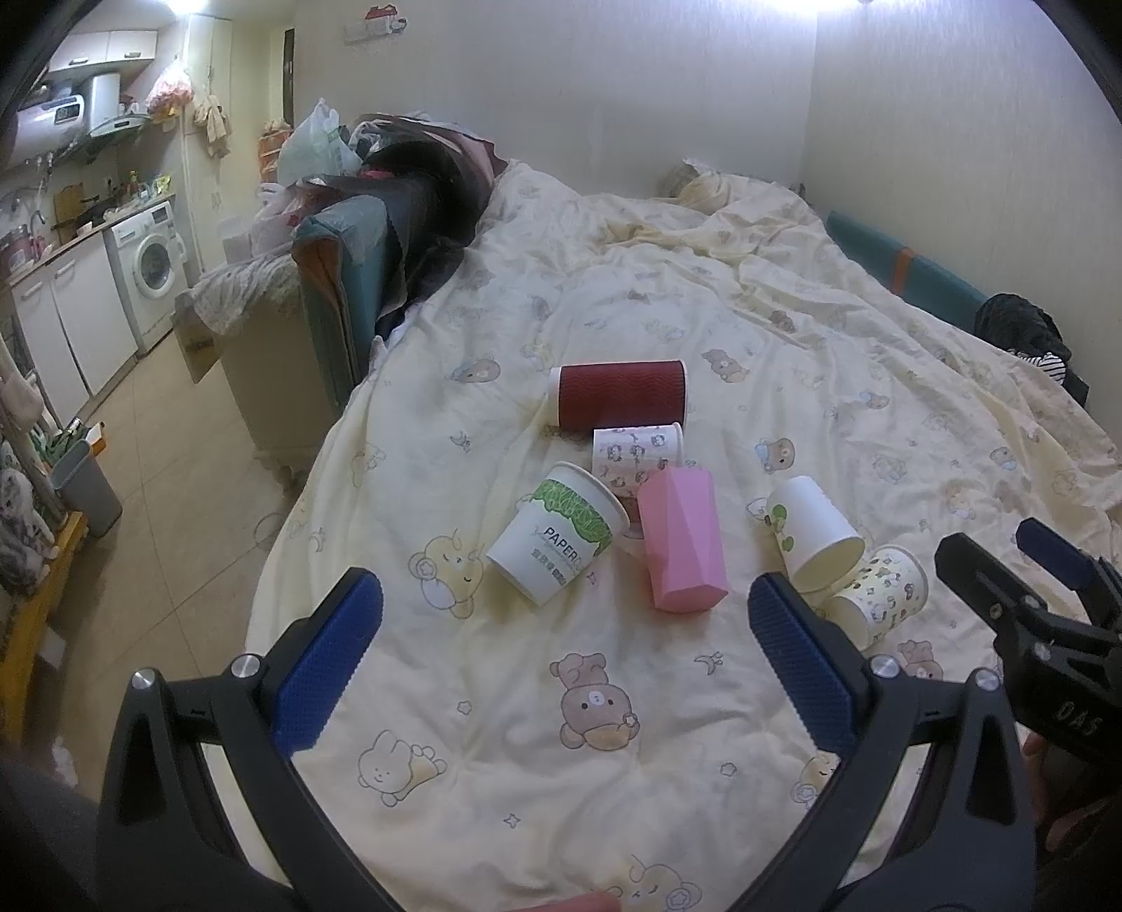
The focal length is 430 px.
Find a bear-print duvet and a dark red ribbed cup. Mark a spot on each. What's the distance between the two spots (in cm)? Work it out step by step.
Bear-print duvet: at (508, 752), depth ≈ 21.0 cm
Dark red ribbed cup: at (632, 393), depth ≈ 39.0 cm
Difference across the image ≈ 25.0 cm
Depth difference = 39.0 - 21.0 = 18.0 cm
Distance = √(difference across the image² + depth difference²) = √(25.0² + 18.0²) = 30.8 cm
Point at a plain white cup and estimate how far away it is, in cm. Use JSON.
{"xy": [820, 546], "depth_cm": 27.6}
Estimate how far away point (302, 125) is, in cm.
71.9
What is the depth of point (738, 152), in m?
1.334
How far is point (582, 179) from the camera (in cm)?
137.2
